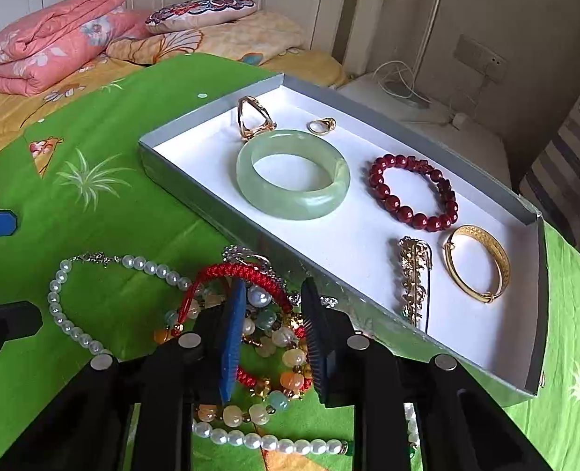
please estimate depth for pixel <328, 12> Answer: 28.7 inches
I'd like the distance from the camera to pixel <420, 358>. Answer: 5.1 inches
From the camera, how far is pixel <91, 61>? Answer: 27.8 inches
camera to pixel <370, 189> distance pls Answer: 8.2 inches
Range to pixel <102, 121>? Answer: 8.7 inches
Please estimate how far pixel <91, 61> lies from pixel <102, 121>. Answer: 34.4 inches
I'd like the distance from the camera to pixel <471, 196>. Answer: 8.7 inches
